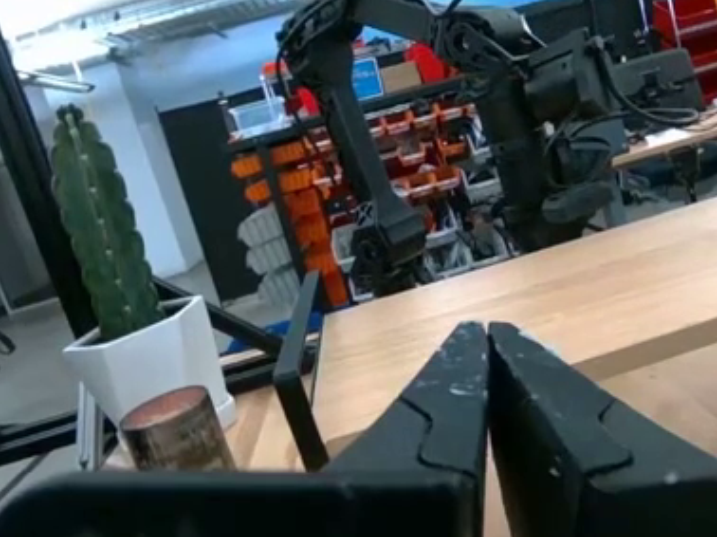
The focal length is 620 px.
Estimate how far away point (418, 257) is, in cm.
78.4
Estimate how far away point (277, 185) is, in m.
2.82
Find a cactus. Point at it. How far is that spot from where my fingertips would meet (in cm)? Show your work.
Where the fingertips would meet: at (480, 346), depth ≈ 10.9 cm
Cactus: at (90, 188), depth ≈ 61.2 cm
Forward = object depth - fingertip depth = 61.2 - 10.9 = 50.3 cm
Right of the fingertips ≈ -34.1 cm
Down from the fingertips ≈ -7.1 cm
Straight-line distance = √(forward² + right² + down²) = √(50.3² + (-34.1)² + (-7.1)²) = 61.2 cm
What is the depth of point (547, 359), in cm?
8.9
